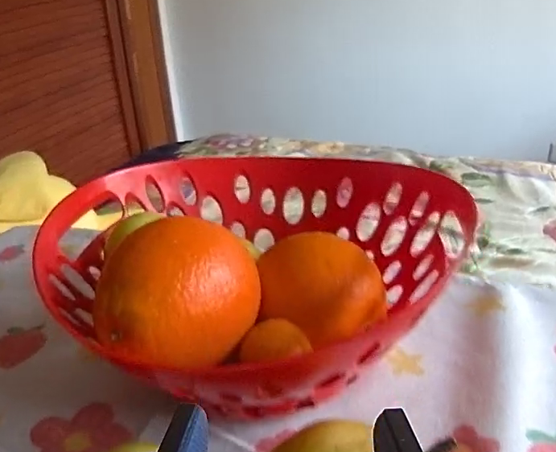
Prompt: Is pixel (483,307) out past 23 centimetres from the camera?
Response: Yes.

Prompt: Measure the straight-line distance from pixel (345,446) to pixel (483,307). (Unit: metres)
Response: About 0.194 metres.

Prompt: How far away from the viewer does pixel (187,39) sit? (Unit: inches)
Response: About 89.0 inches.

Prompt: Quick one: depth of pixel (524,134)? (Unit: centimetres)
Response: About 185.5 centimetres.

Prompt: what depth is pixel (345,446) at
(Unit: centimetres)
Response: About 17.3 centimetres.

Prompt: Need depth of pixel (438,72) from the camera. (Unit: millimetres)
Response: About 1896 millimetres.

